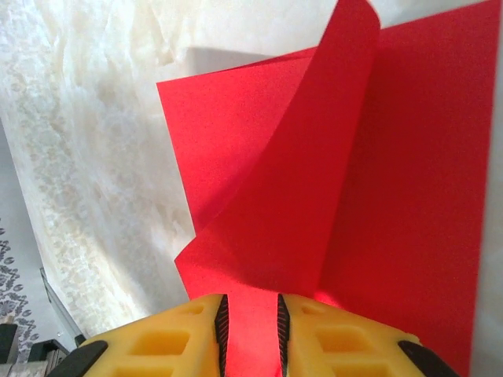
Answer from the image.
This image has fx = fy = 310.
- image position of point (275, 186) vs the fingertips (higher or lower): higher
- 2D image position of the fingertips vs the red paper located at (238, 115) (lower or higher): lower
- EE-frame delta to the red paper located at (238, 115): 5 mm left, 50 mm up, 37 mm forward
